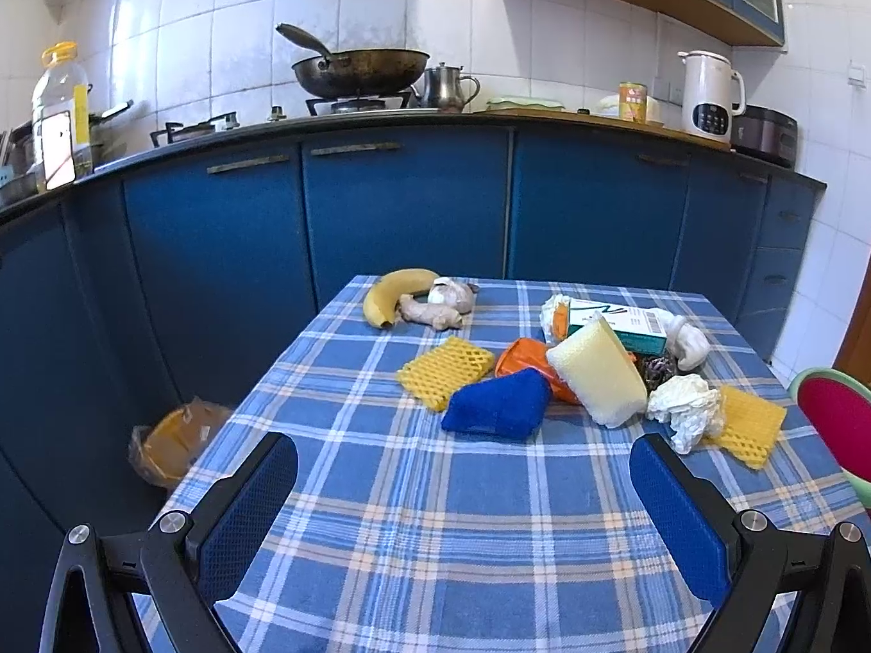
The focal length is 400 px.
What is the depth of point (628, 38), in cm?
106.3
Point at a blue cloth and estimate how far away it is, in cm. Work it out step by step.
Location: (509, 405)
Edge pixels: (453, 394), (546, 406)
Size in pixels = √((546 − 453)² + (406 − 394)²) = 94 px
Actual size ≈ 7.1 cm
Depth = focal length × actual size ÷ size in pixels = 400 × 7.1 ÷ 94 = 30.2 cm
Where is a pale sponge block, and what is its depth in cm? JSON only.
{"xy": [591, 362], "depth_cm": 28.7}
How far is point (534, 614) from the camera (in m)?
0.17
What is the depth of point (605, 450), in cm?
27.9
